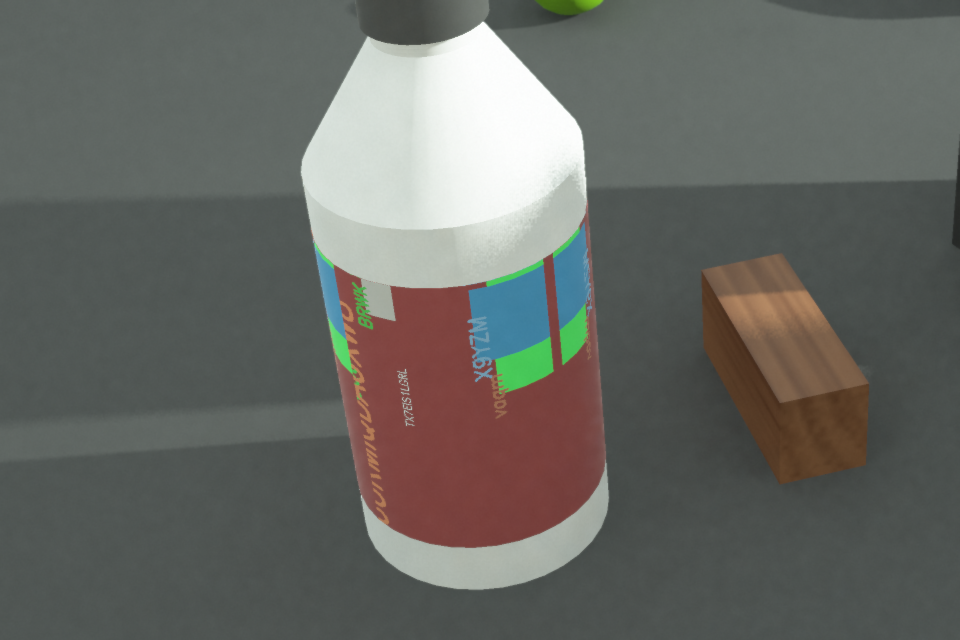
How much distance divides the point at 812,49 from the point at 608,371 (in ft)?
0.699

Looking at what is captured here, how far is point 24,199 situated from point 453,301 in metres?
0.293

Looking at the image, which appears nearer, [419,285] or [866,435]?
[419,285]

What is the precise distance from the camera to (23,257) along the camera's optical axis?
61.1cm

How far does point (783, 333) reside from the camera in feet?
1.593

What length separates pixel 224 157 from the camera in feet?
2.145

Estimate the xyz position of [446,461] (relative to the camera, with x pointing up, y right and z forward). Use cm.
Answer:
(-3.5, -0.8, 43.1)

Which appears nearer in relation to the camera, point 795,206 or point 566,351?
point 566,351

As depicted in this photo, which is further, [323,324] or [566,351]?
[323,324]

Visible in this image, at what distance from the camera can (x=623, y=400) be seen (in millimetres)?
514

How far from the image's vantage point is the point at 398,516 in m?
0.451

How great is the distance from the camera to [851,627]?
433mm

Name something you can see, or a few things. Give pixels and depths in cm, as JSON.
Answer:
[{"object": "bottle", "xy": [460, 299], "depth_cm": 40.2}]

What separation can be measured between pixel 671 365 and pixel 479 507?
10.9 centimetres

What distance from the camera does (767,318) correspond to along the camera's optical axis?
492 mm

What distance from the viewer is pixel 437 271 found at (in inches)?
15.65

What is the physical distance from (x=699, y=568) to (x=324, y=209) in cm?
14.0

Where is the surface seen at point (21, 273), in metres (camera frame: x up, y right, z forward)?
(0.016, -0.158, 0.603)
